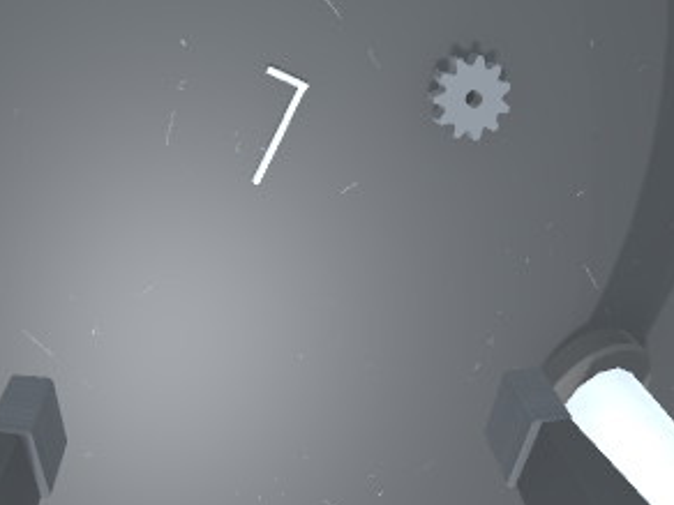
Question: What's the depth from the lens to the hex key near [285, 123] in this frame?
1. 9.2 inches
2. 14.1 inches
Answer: 1. 9.2 inches

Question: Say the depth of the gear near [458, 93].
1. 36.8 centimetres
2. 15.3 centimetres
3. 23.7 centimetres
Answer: 3. 23.7 centimetres

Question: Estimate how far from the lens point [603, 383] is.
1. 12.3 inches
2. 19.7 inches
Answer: 1. 12.3 inches

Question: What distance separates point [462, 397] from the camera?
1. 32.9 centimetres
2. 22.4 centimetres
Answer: 1. 32.9 centimetres

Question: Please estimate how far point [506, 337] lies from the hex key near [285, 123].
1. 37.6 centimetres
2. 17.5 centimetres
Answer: 2. 17.5 centimetres

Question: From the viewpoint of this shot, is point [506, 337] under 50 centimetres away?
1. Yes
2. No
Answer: 1. Yes

